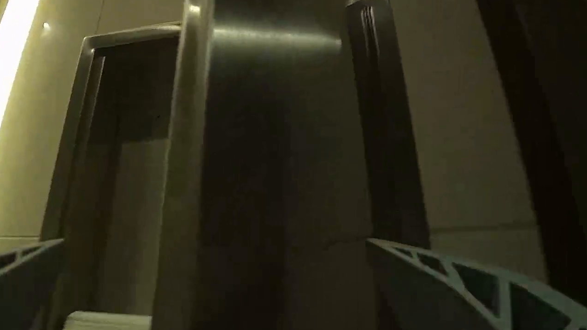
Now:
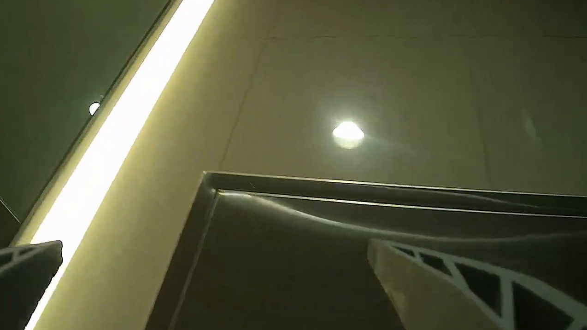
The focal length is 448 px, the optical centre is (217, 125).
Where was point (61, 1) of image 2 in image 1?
out of view
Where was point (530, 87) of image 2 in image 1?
out of view
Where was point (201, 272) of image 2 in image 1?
[91, 105]
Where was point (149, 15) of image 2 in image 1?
out of view
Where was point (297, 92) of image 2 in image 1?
out of view
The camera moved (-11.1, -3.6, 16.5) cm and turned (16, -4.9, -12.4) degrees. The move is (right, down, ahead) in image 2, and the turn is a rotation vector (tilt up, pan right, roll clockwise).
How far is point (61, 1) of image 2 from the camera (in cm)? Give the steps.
Match in image 1: out of view, so can't triangulate
Depth by eye ~ 90.8 cm
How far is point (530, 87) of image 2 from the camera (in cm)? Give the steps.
Match in image 1: out of view, so can't triangulate
Depth by eye ~ 52.5 cm
